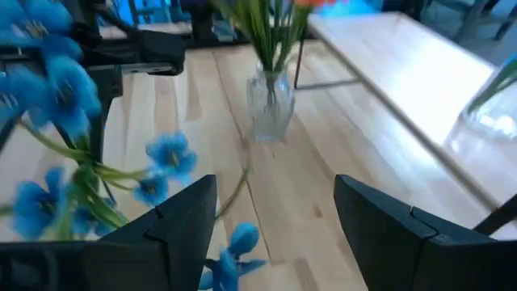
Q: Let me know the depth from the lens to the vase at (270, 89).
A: Estimated at 380 mm.
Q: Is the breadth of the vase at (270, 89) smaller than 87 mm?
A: yes
